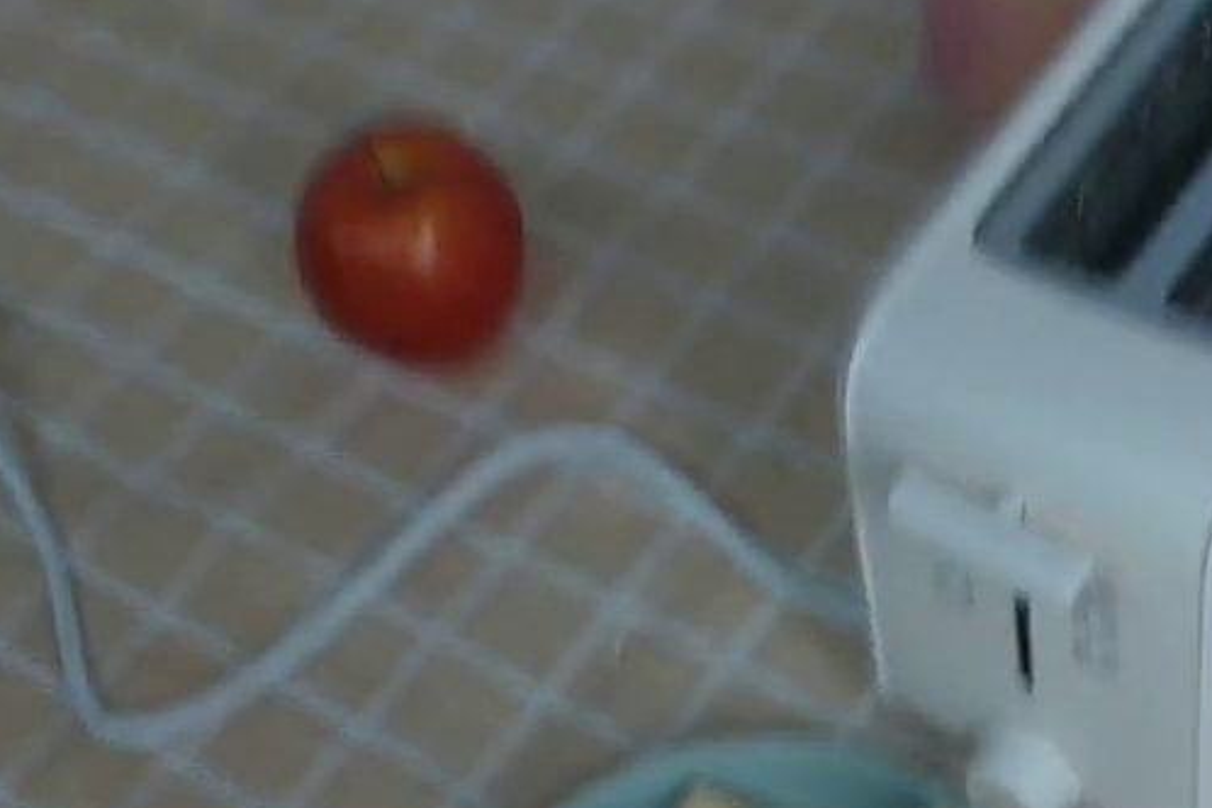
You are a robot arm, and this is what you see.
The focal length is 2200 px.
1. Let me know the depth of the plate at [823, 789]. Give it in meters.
0.657 meters
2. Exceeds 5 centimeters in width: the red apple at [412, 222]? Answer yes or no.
yes
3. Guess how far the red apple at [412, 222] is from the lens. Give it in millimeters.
752 millimeters
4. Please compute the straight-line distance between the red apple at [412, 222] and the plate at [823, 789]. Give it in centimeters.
25.1 centimeters
